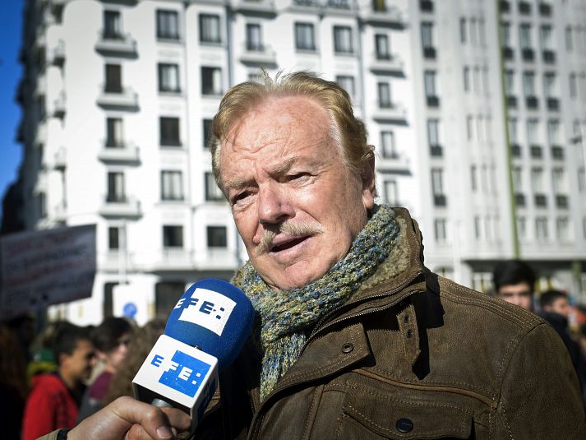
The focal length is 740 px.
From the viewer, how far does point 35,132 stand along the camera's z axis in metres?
39.1

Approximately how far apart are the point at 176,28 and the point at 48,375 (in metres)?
31.0

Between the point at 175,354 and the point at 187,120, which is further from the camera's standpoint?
the point at 187,120

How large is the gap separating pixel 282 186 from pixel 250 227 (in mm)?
169

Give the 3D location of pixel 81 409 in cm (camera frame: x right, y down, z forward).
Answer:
(-130, 117, 454)

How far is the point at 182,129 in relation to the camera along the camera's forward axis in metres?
33.4

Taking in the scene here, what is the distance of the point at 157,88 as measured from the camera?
110 feet

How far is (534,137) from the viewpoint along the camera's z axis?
4152cm

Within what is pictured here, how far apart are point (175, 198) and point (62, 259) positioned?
23.1 meters

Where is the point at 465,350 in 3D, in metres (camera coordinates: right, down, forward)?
(0.46, 0.35, 1.99)

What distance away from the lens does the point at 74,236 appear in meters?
10.2

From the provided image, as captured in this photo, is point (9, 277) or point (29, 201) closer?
point (9, 277)

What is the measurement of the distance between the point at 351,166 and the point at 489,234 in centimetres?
3833

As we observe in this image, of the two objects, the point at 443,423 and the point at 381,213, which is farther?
the point at 381,213

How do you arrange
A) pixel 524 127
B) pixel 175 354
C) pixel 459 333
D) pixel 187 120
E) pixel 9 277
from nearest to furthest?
1. pixel 175 354
2. pixel 459 333
3. pixel 9 277
4. pixel 187 120
5. pixel 524 127

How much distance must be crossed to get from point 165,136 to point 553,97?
22.4m

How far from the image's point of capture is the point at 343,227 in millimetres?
2264

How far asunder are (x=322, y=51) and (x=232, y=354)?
35246mm

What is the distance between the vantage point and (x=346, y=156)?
7.71 ft

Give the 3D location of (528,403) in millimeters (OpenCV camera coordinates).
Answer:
(602, 469, 1896)

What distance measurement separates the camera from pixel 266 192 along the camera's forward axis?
2273mm

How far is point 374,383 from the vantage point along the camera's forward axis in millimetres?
1955

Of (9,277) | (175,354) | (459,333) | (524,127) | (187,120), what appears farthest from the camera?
(524,127)
